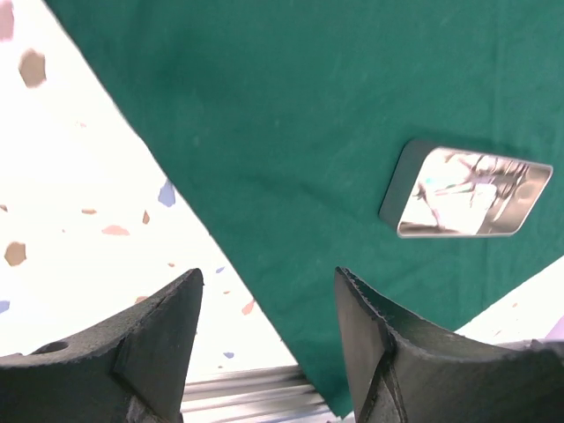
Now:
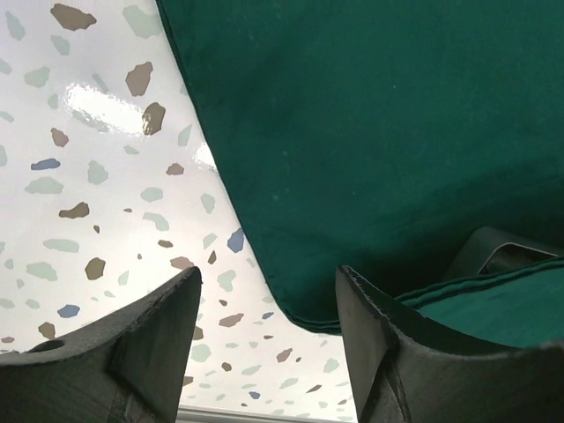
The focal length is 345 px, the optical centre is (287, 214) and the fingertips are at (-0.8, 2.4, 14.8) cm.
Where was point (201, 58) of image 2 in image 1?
out of view
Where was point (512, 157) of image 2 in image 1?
[426, 63]
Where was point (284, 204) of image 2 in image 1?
[207, 147]
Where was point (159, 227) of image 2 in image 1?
[77, 194]
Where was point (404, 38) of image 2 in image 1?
out of view
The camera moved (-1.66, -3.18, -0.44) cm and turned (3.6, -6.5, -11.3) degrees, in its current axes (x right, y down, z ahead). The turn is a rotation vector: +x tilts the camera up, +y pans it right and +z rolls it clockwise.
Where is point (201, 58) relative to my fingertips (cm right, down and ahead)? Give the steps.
In image 1: out of view, so can't triangulate
Depth by eye ≈ 19.2 cm
Right of the camera = (x - centre x) * depth / focal length = (201 - 287) * 19.2 / 345 = -4.8 cm
Down from the camera = (y - centre y) * depth / focal length = (58 - 214) * 19.2 / 345 = -8.7 cm
Offset = (right, down, depth) - fingertips = (-4.8, -8.7, 19.2) - (-0.8, 2.4, 14.8) = (-4.0, -11.1, 4.4) cm
If I closed now, would that point be between the fingertips? no
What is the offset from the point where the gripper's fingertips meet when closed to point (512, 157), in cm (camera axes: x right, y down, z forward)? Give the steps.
In image 1: (426, 63)
Lens distortion: small
Corrected for the turn = (426, 63) rotated by (-3.6, 6.5, 11.3) degrees = (496, 115)
Disparity in y = 115 - 157 = -42 px
Pixels from centre = 115 - 214 = -99 px
Depth = (focal length * move down - pixels from centre * move ahead) / disparity = (345 * (-3.18) - (-99) * (-0.44)) / (-42) = (-1097.1 - 43.56) / (-42) = -1140.66 / (-42) = 27.2 cm
Right of the camera ≈ 18.0 cm
Down from the camera ≈ -4.5 cm
Offset = (right, down, depth) - fingertips = (18.0, -4.5, 27.2) - (-0.8, 2.4, 14.8) = (18.8, -6.9, 12.4) cm
If I closed now, would that point be between the fingertips? no
